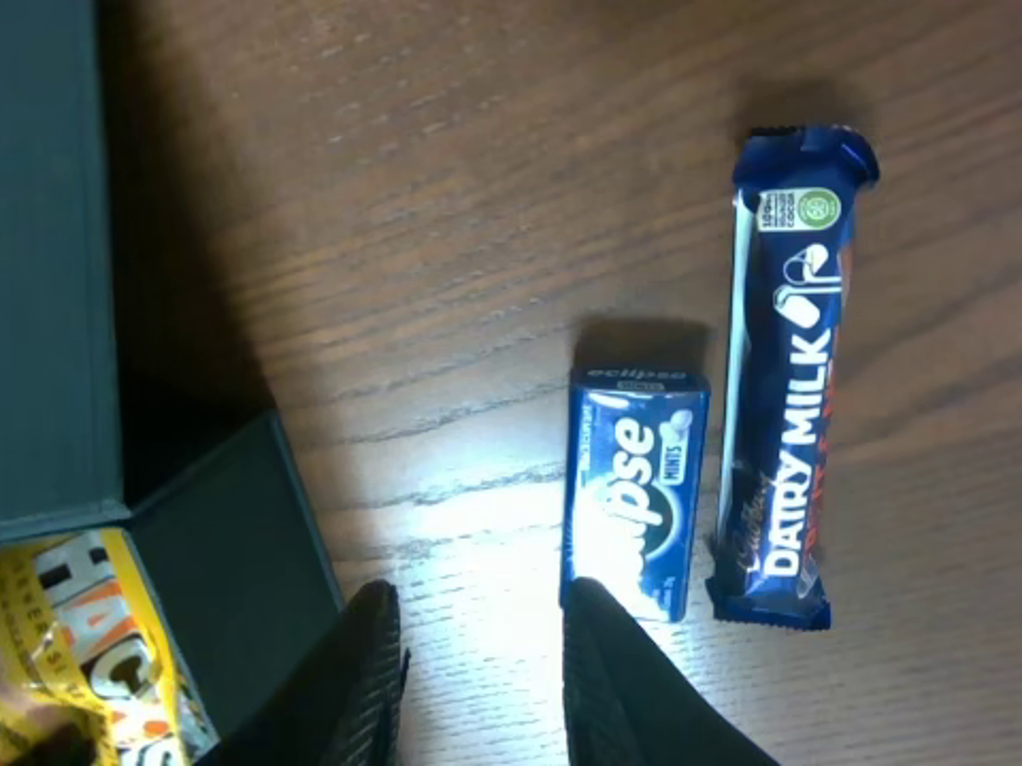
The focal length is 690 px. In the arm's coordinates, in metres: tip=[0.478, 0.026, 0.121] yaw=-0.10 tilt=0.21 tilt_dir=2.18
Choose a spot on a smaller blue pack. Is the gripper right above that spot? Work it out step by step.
Smaller blue pack: at (637, 407)
Going straight down, the gripper lands at: (532, 384)
Error right in the image ≈ 0.030 m
Error up in the image ≈ 0.001 m
Image right, in the arm's axes = (cos(yaw), sin(yaw)) = (cos(-0.10), sin(-0.10)) = (0.995, -0.100)
Image up, in the arm's axes = (-sin(yaw), cos(yaw)) = (0.100, 0.995)
Move = error right × image right + error up × image up = 0.030 × (0.995, -0.100) + 0.001 × (0.100, 0.995) = (0.030, -0.002) m
New position = tip + move = (0.478, 0.026) + (0.030, -0.002) = (0.508, 0.024) m
Distance to move = √(0.030² + (-0.002)²) = 0.030 m
Lined up (within 0.02 m)? 0.030 ≥ 0.02, so no
